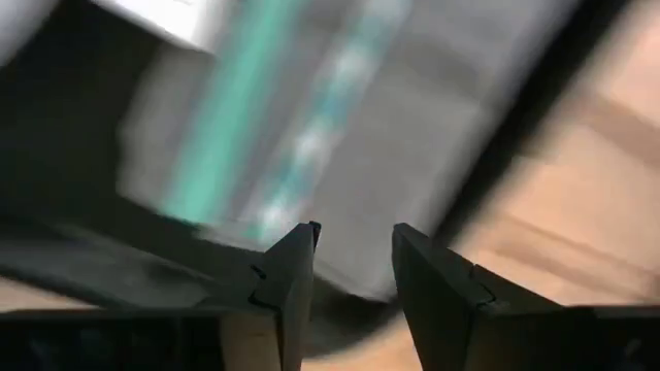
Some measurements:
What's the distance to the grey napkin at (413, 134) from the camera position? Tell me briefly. Somewhere near 162 mm.
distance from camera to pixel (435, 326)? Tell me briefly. 74 mm, roughly.
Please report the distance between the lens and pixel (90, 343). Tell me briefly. Maybe 34 mm.
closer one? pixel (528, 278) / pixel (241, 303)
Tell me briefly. Pixel (241, 303), by the look of it.
